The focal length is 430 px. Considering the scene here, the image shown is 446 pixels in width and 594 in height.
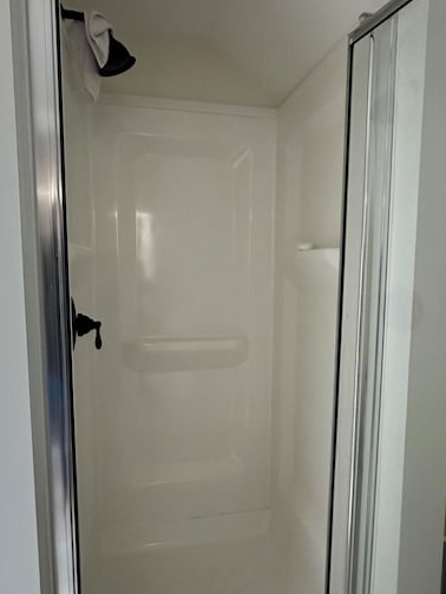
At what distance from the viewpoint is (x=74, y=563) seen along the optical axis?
101 centimetres

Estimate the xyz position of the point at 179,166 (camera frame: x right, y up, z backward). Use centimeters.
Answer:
(-19, 57, -191)

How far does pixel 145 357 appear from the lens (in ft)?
6.38

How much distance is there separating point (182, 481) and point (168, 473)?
0.26 feet

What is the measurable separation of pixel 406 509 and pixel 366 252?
2.25 feet

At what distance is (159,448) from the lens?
1973 millimetres

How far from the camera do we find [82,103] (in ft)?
4.93

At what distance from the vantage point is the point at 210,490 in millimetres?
2004

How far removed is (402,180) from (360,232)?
178 millimetres

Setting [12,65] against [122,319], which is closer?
[12,65]

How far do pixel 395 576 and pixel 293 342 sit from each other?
911 mm

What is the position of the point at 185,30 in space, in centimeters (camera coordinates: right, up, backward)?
(-13, 93, -152)

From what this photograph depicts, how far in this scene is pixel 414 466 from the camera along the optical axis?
1.08 meters

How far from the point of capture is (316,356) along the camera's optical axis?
1.60 m

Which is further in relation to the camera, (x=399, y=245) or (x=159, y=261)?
(x=159, y=261)

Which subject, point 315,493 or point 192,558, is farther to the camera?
point 192,558

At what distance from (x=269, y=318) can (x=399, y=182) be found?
107cm

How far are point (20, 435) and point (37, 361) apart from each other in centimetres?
14

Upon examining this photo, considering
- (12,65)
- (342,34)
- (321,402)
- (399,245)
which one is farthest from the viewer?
(321,402)

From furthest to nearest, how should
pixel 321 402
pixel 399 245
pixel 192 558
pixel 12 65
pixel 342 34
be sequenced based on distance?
pixel 192 558 > pixel 321 402 > pixel 342 34 > pixel 399 245 > pixel 12 65

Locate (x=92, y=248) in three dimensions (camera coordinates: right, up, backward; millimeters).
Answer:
(-541, 200, -1800)

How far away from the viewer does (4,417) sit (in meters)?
0.77

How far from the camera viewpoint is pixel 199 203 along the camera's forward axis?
1940mm
